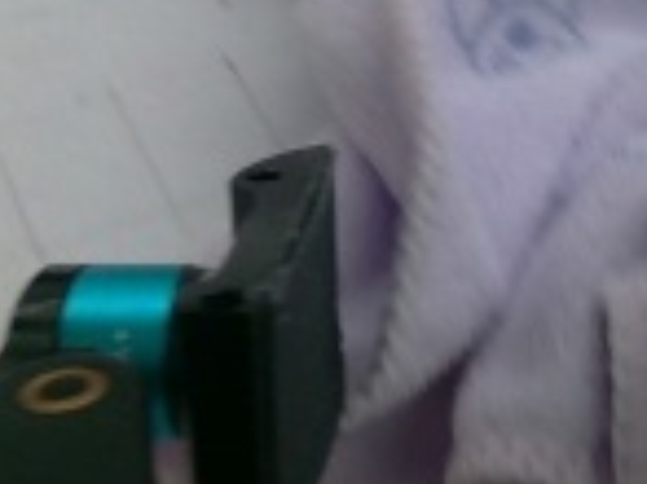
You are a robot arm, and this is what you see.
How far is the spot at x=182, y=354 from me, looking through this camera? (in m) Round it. 0.08 metres
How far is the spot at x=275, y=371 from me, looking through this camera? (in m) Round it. 0.07 metres
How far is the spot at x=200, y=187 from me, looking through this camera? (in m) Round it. 0.15 metres
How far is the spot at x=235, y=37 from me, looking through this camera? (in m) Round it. 0.17 metres
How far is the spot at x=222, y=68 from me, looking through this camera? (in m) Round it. 0.16 metres
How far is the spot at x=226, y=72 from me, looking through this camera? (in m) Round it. 0.16 metres
